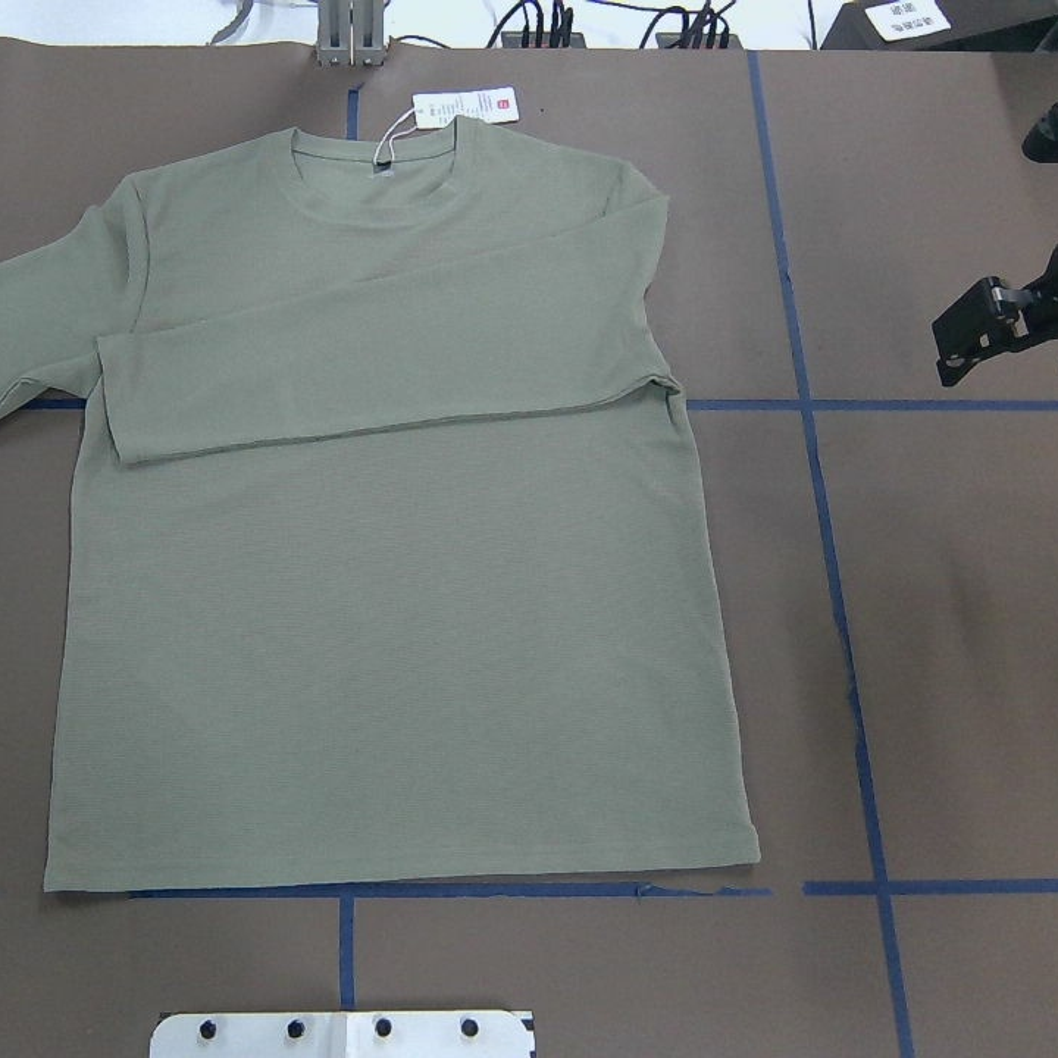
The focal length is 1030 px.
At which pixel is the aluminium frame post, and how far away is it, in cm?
(347, 33), 98.9 cm
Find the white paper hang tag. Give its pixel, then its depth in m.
(492, 103), 1.018 m
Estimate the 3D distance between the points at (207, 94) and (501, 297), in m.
0.37
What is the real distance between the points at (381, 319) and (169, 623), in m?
0.33
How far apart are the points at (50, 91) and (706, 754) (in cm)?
86.9
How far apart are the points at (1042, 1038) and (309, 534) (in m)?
0.65
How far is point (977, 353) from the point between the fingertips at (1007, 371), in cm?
7.1
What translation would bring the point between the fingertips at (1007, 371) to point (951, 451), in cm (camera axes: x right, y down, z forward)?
4.8, 4.6, 15.7
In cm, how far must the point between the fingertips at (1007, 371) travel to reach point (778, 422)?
19.3
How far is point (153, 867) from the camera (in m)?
0.76
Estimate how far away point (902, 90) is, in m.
1.03
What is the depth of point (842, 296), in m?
0.94
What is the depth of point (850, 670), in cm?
82.0
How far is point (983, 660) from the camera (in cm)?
82.4
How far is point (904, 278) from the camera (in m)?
0.95
